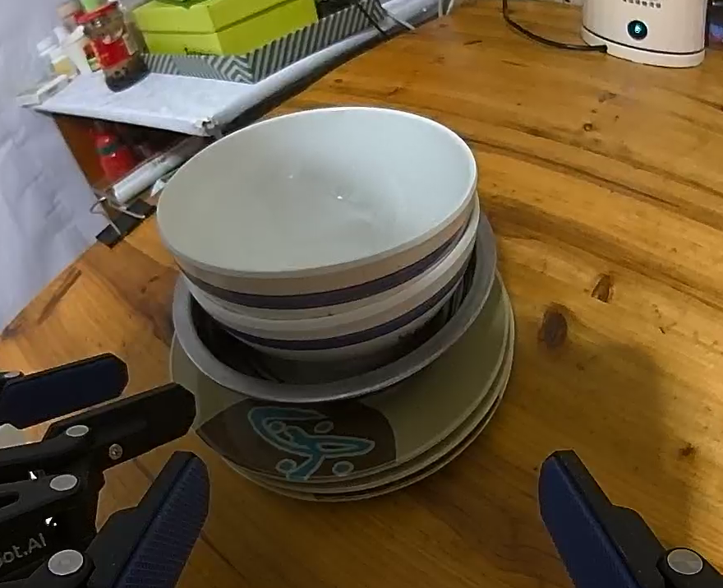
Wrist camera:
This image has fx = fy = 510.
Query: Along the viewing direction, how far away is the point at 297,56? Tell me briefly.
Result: In camera coordinates, the point at 297,56 has a depth of 0.551 m.
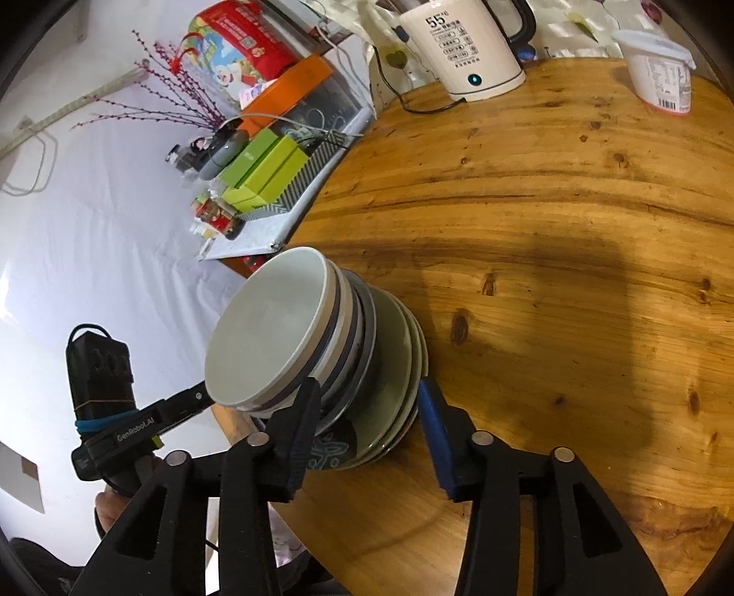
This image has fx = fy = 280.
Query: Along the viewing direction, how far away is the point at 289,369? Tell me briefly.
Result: In camera coordinates, the point at 289,369 has a depth of 0.128 m.
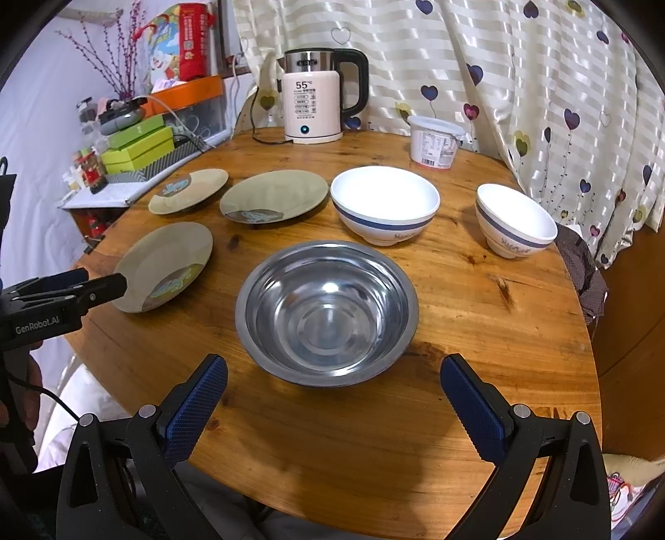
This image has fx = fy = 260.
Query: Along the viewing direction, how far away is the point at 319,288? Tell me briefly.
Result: In camera coordinates, the point at 319,288 has a depth of 0.223 m.
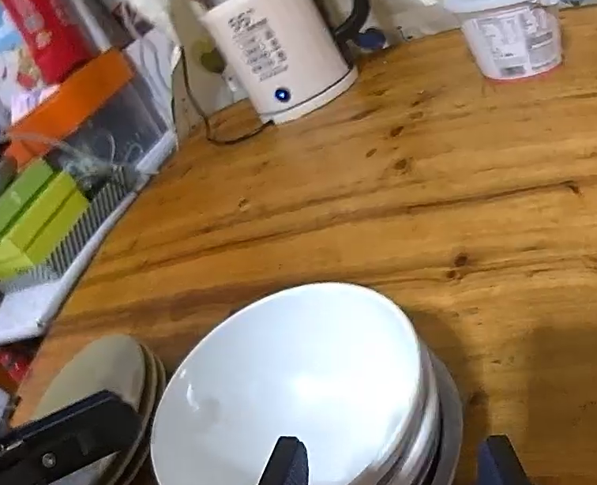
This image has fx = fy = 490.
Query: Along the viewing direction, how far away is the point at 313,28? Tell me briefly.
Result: In camera coordinates, the point at 313,28 has a depth of 0.565 m.
